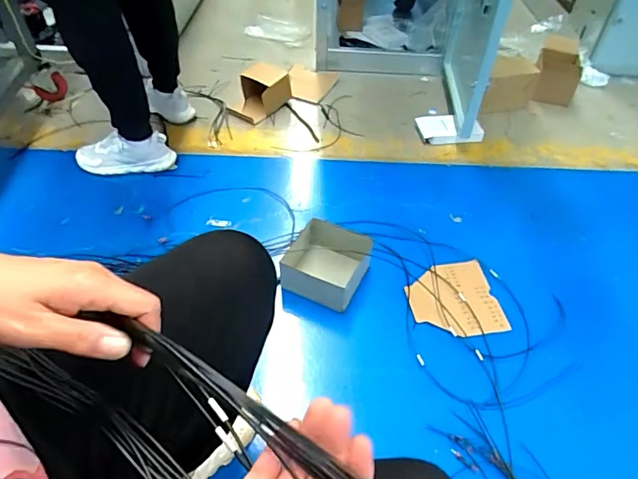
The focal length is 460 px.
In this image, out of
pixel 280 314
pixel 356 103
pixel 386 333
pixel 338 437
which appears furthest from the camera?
pixel 356 103

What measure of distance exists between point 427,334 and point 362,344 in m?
0.139

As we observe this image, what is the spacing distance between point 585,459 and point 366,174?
2.698ft

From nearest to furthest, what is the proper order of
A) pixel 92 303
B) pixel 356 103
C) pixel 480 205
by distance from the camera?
pixel 92 303, pixel 480 205, pixel 356 103

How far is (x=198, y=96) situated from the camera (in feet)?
4.727

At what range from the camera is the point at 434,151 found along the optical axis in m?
1.333

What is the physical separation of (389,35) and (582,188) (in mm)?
870

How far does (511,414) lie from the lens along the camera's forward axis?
82.3 cm

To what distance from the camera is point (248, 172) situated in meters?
1.257

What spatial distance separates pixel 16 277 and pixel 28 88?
4.388ft

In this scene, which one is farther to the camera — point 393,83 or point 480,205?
point 393,83

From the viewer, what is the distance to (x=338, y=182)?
1.246 m

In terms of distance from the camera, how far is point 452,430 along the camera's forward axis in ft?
2.603

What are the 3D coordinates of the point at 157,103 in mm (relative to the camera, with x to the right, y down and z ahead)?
(-459, -390, 1335)

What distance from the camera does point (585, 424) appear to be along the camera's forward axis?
799 mm

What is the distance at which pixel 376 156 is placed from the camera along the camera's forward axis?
131.9cm

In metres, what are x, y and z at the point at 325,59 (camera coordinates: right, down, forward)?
(0.023, -0.615, 1.563)

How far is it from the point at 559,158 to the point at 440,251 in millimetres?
544

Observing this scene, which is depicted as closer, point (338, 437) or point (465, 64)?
point (338, 437)

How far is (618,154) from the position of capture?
1303 millimetres

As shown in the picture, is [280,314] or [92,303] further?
[280,314]

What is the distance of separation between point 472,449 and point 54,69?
4.673ft

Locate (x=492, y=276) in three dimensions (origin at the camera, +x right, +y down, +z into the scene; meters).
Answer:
(0.395, 0.085, 1.014)
